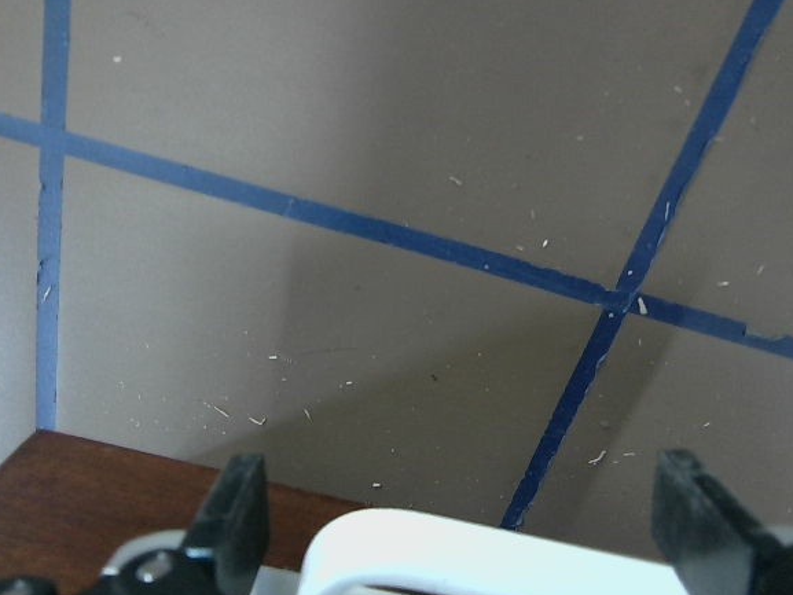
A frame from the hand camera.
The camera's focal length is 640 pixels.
Q: Looking at the image, how far left or right of the fingertips is the handle at (483, 564)? Use a full sentence.
A: With respect to the gripper tips, the lateral displacement of the handle at (483, 564) is 0.009 m right.
Q: In the gripper frame, how far must I translate up or down so I'm aligned with the handle at (483, 564)? Use a full sentence.
A: Looking through the wrist camera, the vertical separation between the gripper's forward line and the handle at (483, 564) is 0.043 m down.
Q: Along the direction of approach, how far does the handle at (483, 564) lie ahead of the tips? Use a full sentence.
A: Ignoring sideways offset, the handle at (483, 564) is ahead of the fingertips along the tool axis by 0.020 m.
